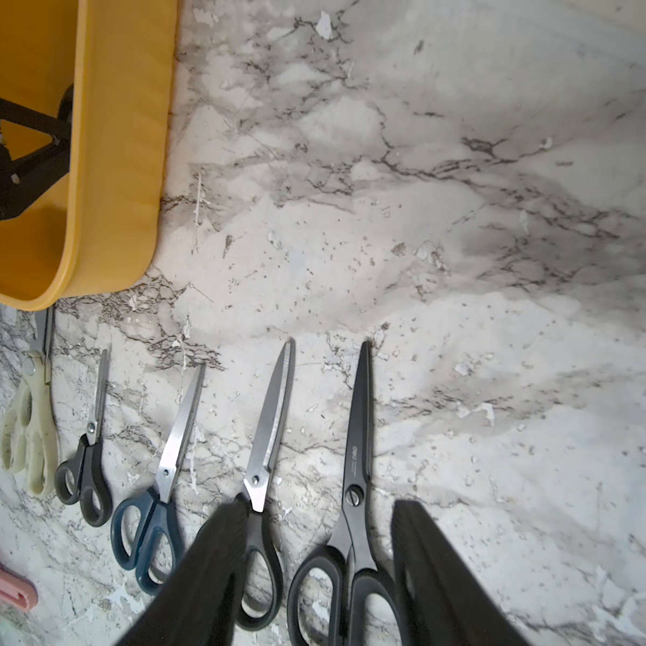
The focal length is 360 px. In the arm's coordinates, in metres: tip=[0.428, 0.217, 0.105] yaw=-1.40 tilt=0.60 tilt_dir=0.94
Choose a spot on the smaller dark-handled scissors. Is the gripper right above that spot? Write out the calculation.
Smaller dark-handled scissors: pixel (156, 523)
Spot straight below the gripper: (393, 420)
Error right in the image ≈ -0.163 m
Error up in the image ≈ -0.090 m
Image right, in the arm's axes = (cos(yaw), sin(yaw)) = (cos(-1.40), sin(-1.40)) = (0.170, -0.985)
Image up, in the arm's axes = (-sin(yaw), cos(yaw)) = (0.985, 0.170)
Move = error right * image right + error up * image up = -0.163 * (0.170, -0.985) + (-0.090) * (0.985, 0.170) = (-0.116, 0.145) m
New position = tip + move = (0.428, 0.217) + (-0.116, 0.145) = (0.312, 0.362) m
Length of the move = sqrt((-0.116)^2 + 0.145^2) = 0.186 m
Lined up (within 0.02 m)? 0.186 >= 0.02, so no
